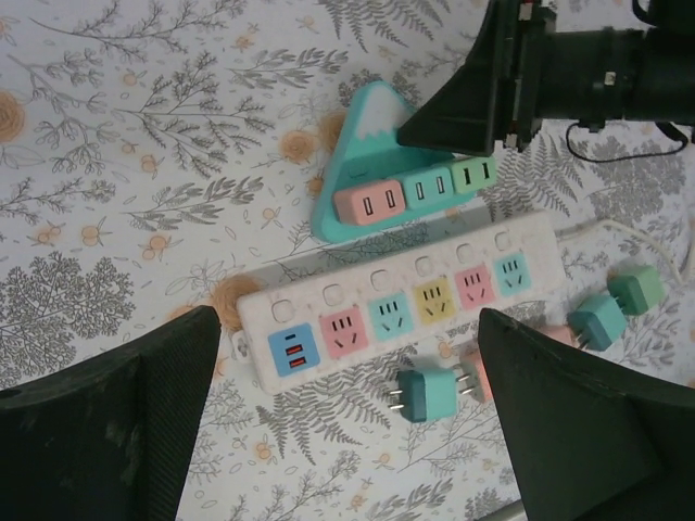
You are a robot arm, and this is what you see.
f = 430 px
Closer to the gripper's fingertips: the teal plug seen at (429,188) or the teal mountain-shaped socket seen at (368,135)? the teal plug
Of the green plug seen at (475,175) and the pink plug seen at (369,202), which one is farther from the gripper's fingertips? the green plug
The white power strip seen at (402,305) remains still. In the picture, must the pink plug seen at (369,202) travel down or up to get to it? down
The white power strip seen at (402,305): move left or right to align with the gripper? left
